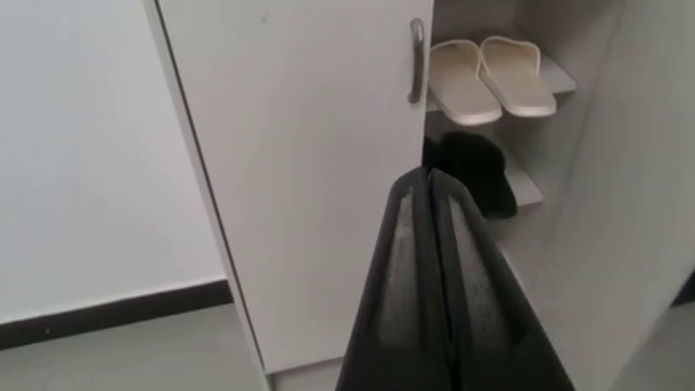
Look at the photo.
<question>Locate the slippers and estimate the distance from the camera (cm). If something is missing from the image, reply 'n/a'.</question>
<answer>491,75, 66.0 cm</answer>
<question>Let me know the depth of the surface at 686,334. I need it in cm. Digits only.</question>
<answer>104.8</answer>
